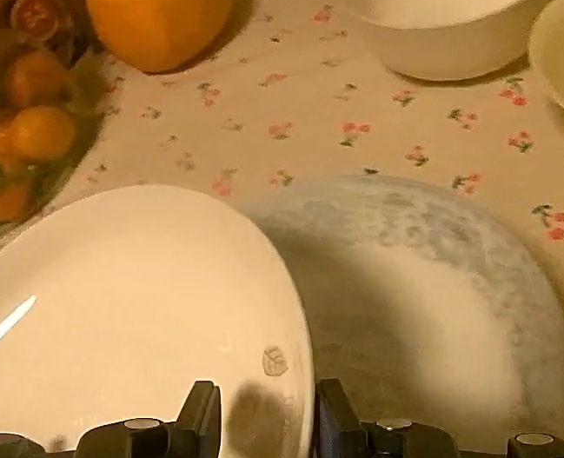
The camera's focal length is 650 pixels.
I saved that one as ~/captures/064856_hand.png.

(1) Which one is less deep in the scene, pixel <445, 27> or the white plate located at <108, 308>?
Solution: the white plate located at <108, 308>
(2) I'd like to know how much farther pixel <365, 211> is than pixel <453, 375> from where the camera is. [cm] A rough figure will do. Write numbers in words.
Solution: four centimetres
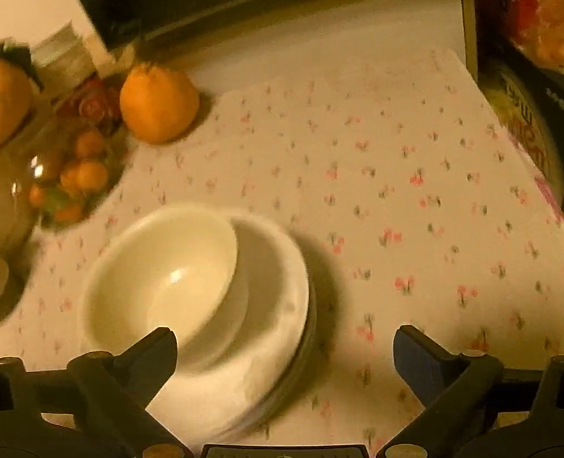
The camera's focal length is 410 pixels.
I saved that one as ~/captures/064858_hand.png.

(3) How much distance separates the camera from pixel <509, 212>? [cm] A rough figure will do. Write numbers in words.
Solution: twenty-eight centimetres
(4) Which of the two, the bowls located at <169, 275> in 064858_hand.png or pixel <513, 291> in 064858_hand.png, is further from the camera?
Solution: the bowls located at <169, 275> in 064858_hand.png
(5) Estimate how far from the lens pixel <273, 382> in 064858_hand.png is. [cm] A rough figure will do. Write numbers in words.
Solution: twenty-one centimetres
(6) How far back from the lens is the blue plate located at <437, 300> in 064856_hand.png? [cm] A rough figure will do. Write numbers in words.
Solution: twenty-two centimetres
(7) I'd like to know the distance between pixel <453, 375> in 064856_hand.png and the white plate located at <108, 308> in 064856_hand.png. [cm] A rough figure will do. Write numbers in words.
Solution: eleven centimetres
